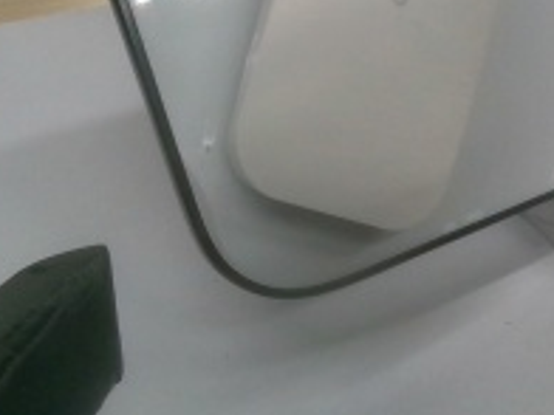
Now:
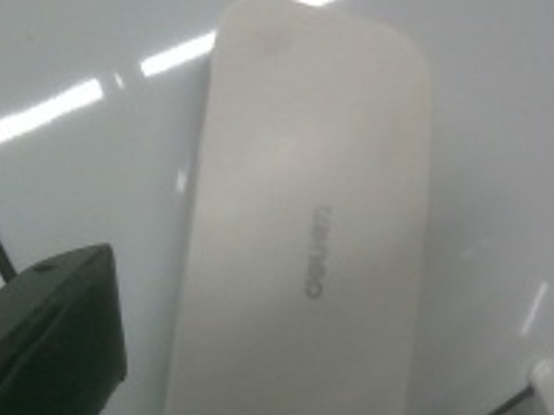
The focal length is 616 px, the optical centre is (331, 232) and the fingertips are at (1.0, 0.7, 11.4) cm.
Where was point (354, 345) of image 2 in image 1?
[427, 63]
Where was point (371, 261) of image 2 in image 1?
out of view
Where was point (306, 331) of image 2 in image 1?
[386, 38]
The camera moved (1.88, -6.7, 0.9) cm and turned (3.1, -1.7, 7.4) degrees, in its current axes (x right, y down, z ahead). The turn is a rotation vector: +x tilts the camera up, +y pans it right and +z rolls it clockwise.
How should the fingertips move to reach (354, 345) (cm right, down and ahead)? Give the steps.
In image 1: (427, 63)
Lens distortion: small
Corrected for the turn = (427, 63) rotated by (-3.1, 1.7, -7.4) degrees = (424, 86)
Parallax in y = 86 - 345 = -259 px
Pixels from centre = 86 - 232 = -146 px
Depth = (focal length * move down - pixels from centre * move ahead) / parallax = (616 * (-6.7) - (-146) * 0.9) / (-259) = (-4127.2 - (-131.4)) / (-259) = -3995.8 / (-259) = 15.4 cm
Right of the camera = (x - centre x) * depth / focal length = (354 - 331) * 15.4 / 616 = 0.6 cm
Down from the camera = (y - centre y) * depth / focal length = (345 - 232) * 15.4 / 616 = 2.8 cm
Offset = (right, down, depth) - fingertips = (0.6, 2.8, 15.4) - (1.0, 0.7, 11.4) = (-0.4, 2.1, 4.0) cm
Between the fingers? no
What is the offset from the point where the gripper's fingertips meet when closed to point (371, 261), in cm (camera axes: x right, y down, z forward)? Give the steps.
In image 1: out of view, so can't triangulate
Depth: about 15.5 cm
Right of the camera = (x - centre x) * depth / focal length = (371 - 331) * 15.5 / 616 = 1.0 cm
Down from the camera = (y - centre y) * depth / focal length = (261 - 232) * 15.5 / 616 = 0.7 cm
Offset = (right, down, depth) - fingertips = (1.0, 0.7, 15.5) - (1.0, 0.7, 11.4) = (0.0, 0.0, 4.1) cm
Between the fingers? no
